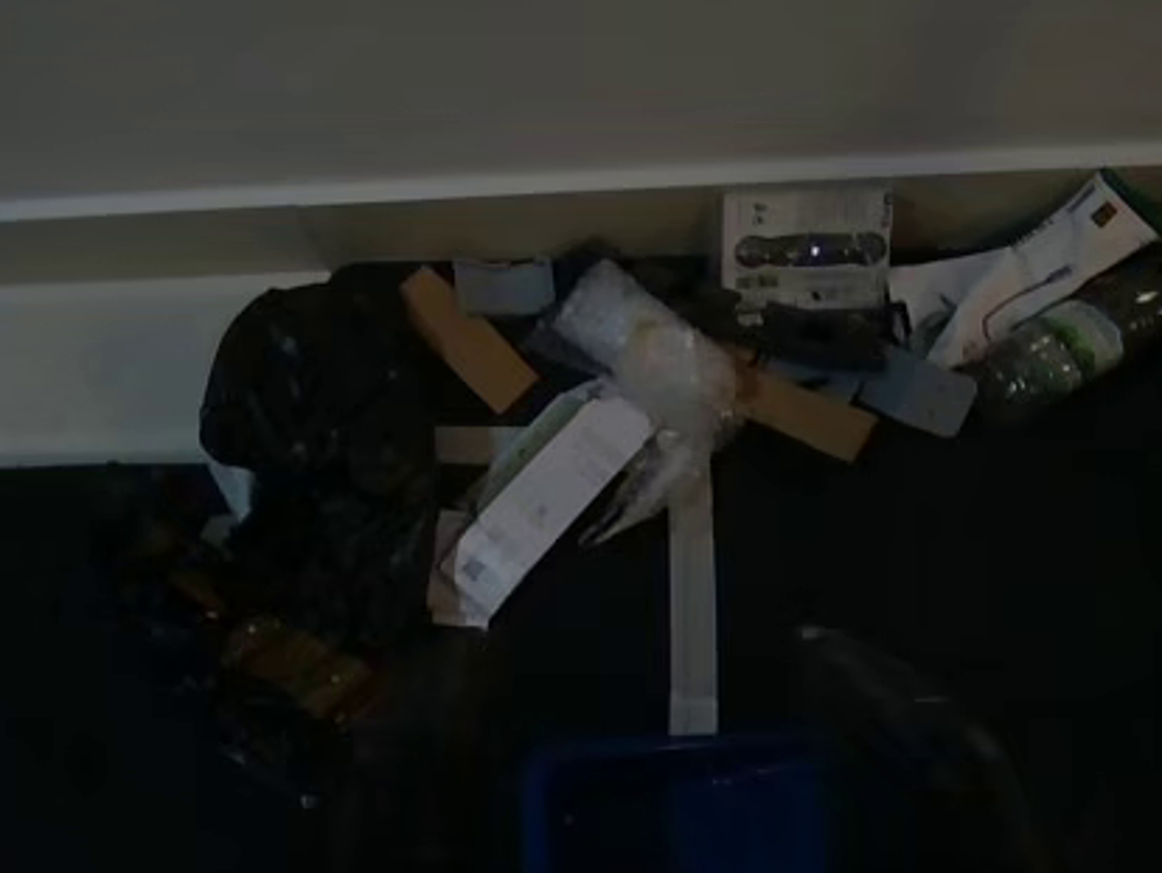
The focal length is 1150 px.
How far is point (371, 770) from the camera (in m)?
0.09
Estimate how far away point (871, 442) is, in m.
0.77
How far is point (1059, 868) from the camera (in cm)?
9.1
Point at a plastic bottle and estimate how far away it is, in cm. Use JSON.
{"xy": [1157, 290], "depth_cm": 73.6}
